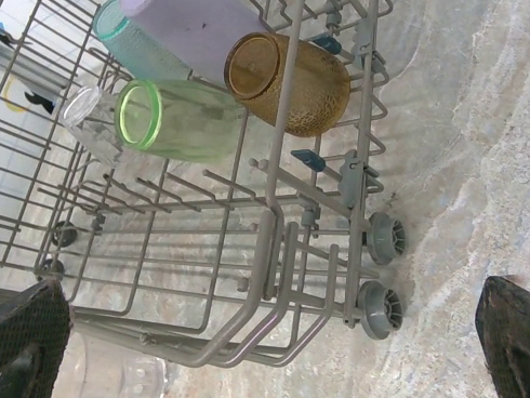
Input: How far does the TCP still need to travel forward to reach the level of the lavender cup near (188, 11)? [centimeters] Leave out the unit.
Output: 30.3
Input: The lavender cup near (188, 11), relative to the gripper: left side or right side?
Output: left
